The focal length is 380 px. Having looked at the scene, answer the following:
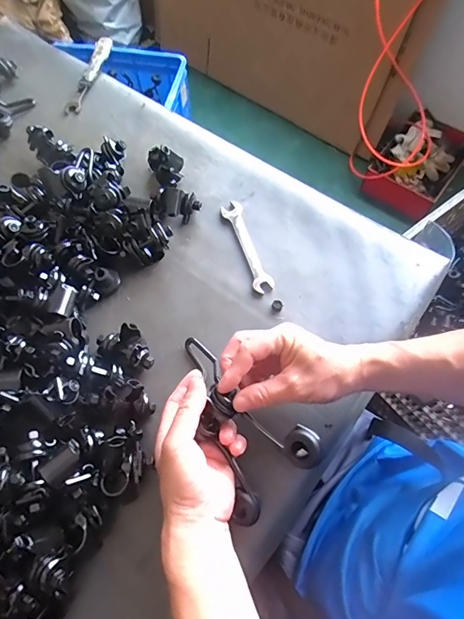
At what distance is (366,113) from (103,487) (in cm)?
146.2

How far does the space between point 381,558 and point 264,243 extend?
1.189ft

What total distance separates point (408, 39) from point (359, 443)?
134.6 centimetres

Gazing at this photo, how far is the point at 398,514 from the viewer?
1.214ft

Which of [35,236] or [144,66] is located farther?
[144,66]

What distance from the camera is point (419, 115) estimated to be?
1.34 metres

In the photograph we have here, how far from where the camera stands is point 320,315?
467 mm

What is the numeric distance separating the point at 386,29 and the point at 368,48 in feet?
0.29

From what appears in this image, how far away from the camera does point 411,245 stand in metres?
0.51

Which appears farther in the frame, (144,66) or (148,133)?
(144,66)

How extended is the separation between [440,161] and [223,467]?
4.857 ft

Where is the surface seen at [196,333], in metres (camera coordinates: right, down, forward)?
(-0.043, 0.029, 0.463)

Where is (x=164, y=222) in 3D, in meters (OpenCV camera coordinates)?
(-0.092, -0.119, 0.526)

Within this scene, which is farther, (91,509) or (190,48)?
(190,48)

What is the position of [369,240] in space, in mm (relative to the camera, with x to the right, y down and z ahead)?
(187, -94, 518)

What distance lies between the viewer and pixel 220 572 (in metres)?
0.30

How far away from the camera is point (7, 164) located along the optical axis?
1.907 ft

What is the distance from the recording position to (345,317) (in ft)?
1.53

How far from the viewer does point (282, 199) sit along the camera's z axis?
53.1 cm

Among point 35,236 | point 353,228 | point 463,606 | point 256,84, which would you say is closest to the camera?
point 463,606

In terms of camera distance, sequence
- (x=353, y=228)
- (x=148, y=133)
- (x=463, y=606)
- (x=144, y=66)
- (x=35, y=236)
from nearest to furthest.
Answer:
1. (x=463, y=606)
2. (x=35, y=236)
3. (x=353, y=228)
4. (x=148, y=133)
5. (x=144, y=66)

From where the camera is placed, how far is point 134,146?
1.927 ft

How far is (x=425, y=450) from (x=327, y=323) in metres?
0.17
